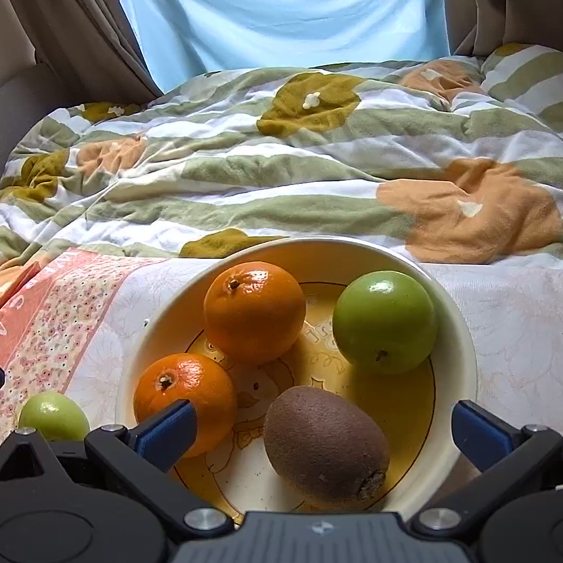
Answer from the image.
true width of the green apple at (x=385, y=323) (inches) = 2
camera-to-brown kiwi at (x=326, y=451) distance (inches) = 7
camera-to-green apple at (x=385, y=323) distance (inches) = 8
